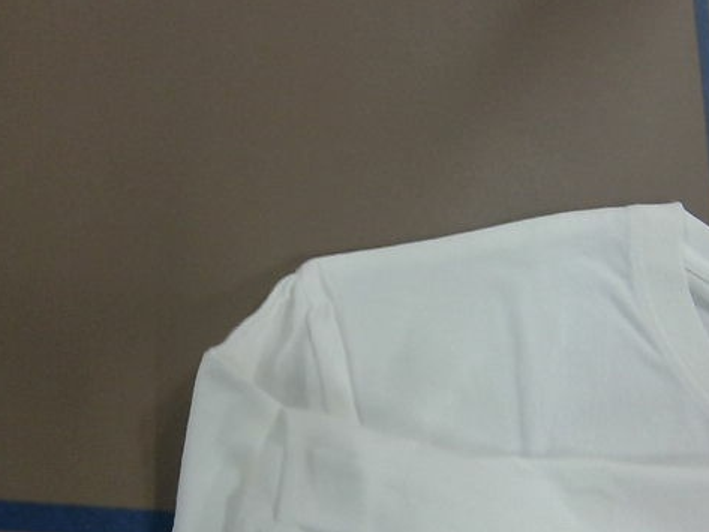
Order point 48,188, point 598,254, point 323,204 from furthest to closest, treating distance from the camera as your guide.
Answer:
point 598,254
point 323,204
point 48,188

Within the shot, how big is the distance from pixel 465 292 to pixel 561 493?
87 mm

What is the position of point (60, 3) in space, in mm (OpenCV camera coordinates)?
(-122, -109, 287)

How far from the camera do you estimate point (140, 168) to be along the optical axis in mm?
274

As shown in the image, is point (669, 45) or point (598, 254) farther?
point (669, 45)

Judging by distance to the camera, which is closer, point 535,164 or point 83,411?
point 83,411

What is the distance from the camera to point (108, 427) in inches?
9.58

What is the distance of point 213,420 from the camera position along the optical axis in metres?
0.25

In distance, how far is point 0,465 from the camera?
9.15 inches

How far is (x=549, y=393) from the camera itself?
28.6 cm

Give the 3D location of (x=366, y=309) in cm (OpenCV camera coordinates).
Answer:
(0.5, 1.7, 27.8)

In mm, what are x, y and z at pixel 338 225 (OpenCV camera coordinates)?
(-7, -17, 287)

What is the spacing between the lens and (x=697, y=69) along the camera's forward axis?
0.36m

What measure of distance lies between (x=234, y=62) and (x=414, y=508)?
0.20 metres

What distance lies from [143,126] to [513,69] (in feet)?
0.57

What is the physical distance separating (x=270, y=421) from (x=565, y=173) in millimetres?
175

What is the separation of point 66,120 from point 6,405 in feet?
0.36

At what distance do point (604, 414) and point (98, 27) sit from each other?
0.26 meters

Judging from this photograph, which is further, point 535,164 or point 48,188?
point 535,164

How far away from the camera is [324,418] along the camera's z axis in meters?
0.26

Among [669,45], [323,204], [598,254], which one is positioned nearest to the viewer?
[323,204]

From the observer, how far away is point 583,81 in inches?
13.37

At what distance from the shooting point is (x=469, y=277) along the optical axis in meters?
0.29
